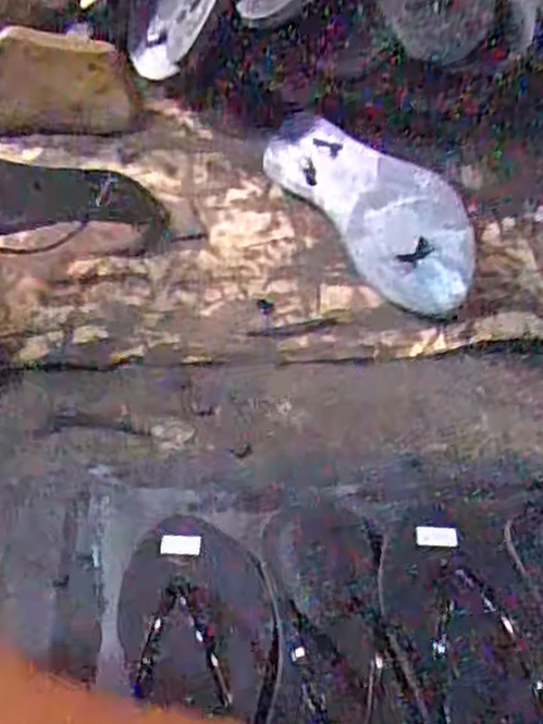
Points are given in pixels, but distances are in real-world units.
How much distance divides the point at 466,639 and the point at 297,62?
48.6 cm

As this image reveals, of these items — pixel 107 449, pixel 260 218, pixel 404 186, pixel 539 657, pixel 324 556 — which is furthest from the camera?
pixel 260 218

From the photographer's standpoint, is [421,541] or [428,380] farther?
[428,380]

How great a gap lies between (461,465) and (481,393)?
63 mm

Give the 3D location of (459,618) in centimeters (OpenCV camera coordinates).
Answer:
(10.8, 14.7, 46.5)

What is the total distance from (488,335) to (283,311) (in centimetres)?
15.3

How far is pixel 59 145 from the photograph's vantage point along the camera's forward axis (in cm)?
76.8

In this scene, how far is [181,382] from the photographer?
60.2cm

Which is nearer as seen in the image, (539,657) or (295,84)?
(539,657)

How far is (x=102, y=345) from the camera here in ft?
2.030

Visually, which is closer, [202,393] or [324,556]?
[324,556]

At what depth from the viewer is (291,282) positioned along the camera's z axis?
65.7 centimetres

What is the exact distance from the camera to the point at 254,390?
592 millimetres

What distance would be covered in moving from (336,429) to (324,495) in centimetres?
5.7

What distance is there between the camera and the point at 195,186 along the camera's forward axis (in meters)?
0.730

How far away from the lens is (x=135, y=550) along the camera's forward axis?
1.658 feet

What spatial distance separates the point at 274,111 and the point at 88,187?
0.593 ft

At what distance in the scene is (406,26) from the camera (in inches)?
25.86

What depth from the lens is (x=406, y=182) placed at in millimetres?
643

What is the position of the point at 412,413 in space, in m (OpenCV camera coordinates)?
(0.098, 0.036, 0.575)

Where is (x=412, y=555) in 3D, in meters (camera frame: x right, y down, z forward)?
(0.086, 0.118, 0.496)

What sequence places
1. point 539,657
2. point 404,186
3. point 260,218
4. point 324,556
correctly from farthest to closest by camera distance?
point 260,218 → point 404,186 → point 324,556 → point 539,657

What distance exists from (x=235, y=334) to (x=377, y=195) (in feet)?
0.516
